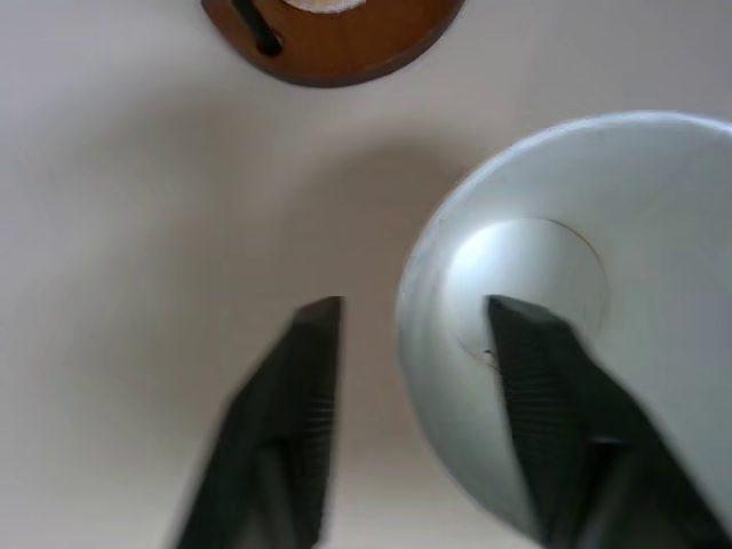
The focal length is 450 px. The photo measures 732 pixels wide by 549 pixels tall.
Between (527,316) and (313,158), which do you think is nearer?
(527,316)

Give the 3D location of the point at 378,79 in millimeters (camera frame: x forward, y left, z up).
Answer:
(160, -4, 70)

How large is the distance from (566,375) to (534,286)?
8.1 cm

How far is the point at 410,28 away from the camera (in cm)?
15.7

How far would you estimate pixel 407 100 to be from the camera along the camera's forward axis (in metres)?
0.158

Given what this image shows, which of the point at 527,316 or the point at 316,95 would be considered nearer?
the point at 527,316

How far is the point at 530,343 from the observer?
7.8 centimetres

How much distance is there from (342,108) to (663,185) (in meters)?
0.104

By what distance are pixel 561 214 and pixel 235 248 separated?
108 millimetres

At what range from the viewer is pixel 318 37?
160 mm

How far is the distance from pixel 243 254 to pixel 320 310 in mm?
78

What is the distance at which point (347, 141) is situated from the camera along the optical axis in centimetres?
15.9

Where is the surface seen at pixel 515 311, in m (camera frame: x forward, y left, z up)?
(0.088, -0.029, -0.007)

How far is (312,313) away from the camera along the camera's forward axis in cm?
8.9

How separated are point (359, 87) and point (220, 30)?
56mm

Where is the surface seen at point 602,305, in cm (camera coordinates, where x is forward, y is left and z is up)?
(14.4, -7.6, -1.0)

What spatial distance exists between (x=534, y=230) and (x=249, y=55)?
11.8 centimetres

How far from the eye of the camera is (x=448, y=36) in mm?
158

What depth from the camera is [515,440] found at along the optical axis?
8.2cm

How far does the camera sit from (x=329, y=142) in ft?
0.523
